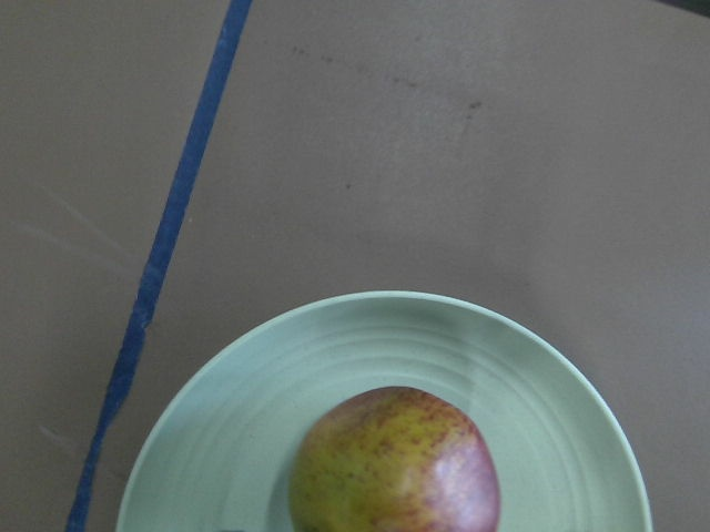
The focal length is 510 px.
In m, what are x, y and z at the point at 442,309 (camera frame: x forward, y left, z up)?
(0.224, -0.037, -0.020)

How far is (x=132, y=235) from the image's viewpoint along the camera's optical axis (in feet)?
0.799

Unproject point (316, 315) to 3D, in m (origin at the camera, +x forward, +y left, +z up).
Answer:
(0.219, 0.017, -0.022)

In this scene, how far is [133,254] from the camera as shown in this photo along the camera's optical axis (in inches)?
9.57

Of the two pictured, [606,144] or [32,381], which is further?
[606,144]

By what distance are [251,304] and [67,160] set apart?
0.364ft

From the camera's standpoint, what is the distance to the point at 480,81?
10.18 inches

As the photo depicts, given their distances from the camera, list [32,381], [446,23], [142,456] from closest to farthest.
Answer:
[142,456] < [32,381] < [446,23]

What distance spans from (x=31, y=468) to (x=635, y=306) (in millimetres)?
300

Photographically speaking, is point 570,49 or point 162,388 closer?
point 162,388

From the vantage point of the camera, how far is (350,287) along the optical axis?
0.249 metres

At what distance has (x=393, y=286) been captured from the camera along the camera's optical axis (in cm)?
25.0

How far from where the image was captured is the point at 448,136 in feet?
0.839

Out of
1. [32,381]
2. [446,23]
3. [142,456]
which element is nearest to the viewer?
[142,456]

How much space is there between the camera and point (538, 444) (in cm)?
23.9

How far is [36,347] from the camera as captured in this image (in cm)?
23.8

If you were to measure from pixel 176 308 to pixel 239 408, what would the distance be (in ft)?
0.184

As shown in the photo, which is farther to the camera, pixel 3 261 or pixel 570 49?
pixel 570 49

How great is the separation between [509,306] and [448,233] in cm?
4.7

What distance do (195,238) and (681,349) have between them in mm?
247

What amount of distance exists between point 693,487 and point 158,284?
0.282 meters

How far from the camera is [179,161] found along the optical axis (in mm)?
247

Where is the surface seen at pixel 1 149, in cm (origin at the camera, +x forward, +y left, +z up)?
(24.2, 16.8, 5.5)
